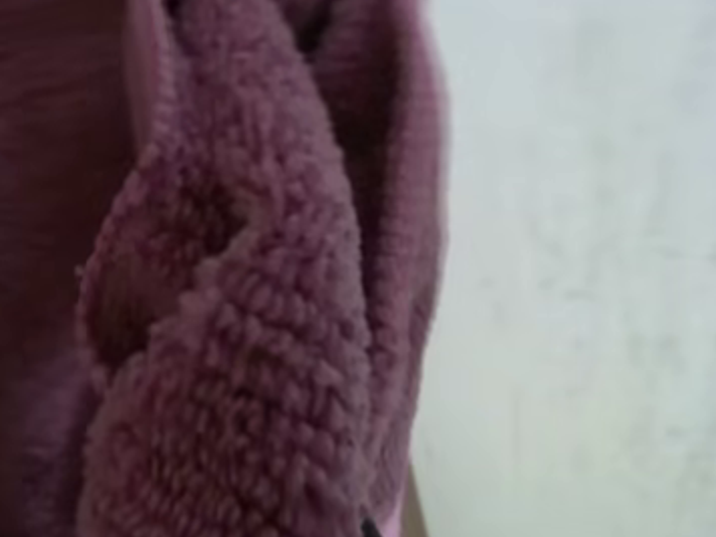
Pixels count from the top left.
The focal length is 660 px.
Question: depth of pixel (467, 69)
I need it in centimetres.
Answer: 25.5 centimetres

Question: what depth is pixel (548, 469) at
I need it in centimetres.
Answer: 38.5 centimetres

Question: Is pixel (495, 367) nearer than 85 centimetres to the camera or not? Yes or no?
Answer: yes

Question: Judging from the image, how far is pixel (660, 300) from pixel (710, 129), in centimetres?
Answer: 7.8 centimetres

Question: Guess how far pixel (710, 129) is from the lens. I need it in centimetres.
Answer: 23.2 centimetres

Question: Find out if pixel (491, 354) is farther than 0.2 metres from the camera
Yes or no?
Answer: yes

